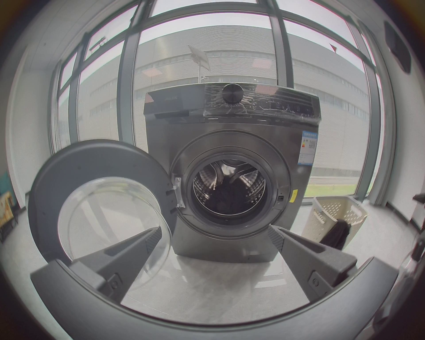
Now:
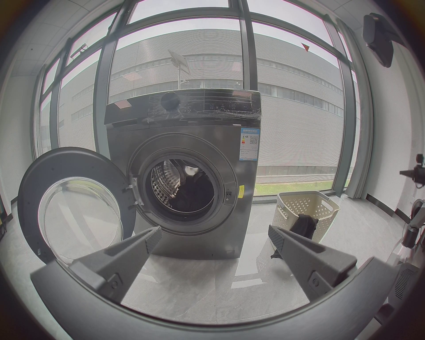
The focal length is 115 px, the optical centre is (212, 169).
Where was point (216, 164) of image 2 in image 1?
[274, 166]
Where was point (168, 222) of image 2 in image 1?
[210, 225]
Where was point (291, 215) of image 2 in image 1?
[329, 220]
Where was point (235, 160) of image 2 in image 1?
[293, 164]
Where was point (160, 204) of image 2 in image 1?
[200, 206]
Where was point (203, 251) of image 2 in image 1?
[239, 254]
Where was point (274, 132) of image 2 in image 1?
hidden
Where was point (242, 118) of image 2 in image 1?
[305, 121]
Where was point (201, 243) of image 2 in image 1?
[241, 247]
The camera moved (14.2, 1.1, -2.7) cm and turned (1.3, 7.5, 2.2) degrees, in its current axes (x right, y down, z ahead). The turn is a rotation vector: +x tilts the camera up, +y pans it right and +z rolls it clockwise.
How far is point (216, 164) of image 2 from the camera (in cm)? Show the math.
Match in image 1: (274, 166)
Lens distortion: too large to triangulate
Depth by eye ≈ 39.9 cm
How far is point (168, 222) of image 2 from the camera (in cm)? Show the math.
Match in image 1: (210, 225)
Lens distortion: too large to triangulate
Depth by eye ≈ 47.3 cm
